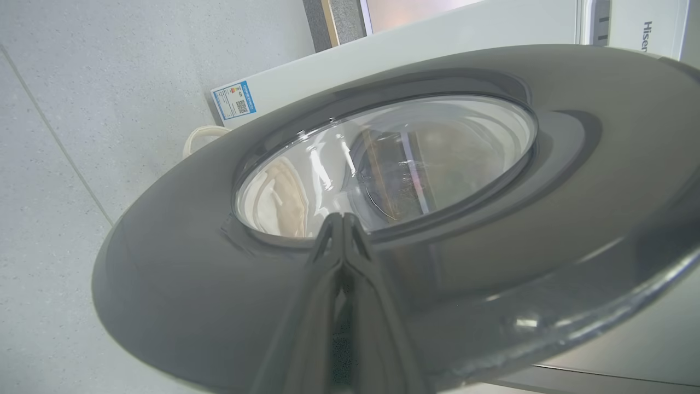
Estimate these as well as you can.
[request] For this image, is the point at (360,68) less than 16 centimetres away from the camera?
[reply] No.
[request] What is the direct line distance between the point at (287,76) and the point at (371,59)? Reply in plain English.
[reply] roughly 12.9 centimetres
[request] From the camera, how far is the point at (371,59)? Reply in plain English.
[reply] 34.3 centimetres from the camera.
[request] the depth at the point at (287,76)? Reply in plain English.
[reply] Estimated at 39.2 centimetres.
